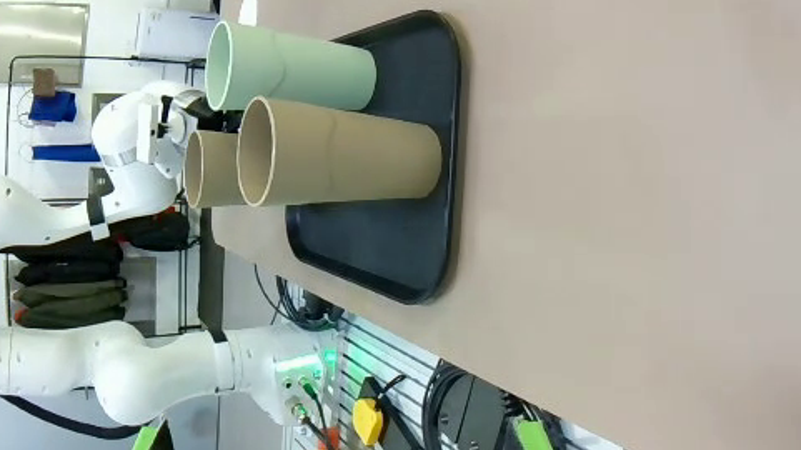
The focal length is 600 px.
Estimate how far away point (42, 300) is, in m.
3.709
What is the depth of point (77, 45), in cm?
390.3
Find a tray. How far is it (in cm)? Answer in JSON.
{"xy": [390, 245], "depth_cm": 58.2}
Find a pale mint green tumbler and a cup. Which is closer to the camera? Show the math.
Pale mint green tumbler: pixel (252, 60), depth ~ 51.7 cm
Cup: pixel (300, 152), depth ~ 43.3 cm
Compare the depths: 43.3 < 51.7
Closer to the camera: cup
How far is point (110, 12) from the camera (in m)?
3.958
